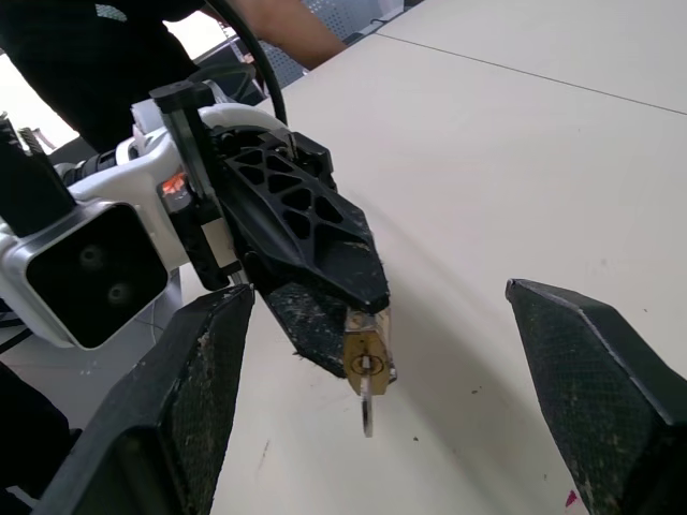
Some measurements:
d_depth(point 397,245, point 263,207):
7.1 in.
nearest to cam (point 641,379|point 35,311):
Point 641,379.
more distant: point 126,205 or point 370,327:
Point 126,205.
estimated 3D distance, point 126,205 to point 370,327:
3.4 in.
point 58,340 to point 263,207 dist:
3.0 in.
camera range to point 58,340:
5.0 in.
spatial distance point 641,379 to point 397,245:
9.4 in.
